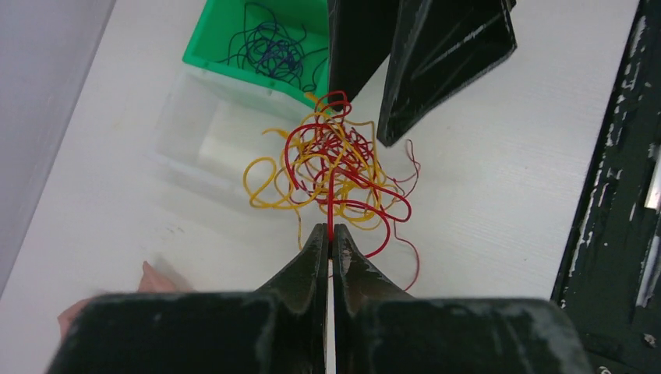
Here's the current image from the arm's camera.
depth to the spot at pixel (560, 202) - 14.1 inches
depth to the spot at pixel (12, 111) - 18.5 inches
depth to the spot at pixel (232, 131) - 17.9 inches
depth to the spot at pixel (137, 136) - 19.3 inches
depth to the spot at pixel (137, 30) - 20.3 inches
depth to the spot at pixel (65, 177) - 20.1 inches
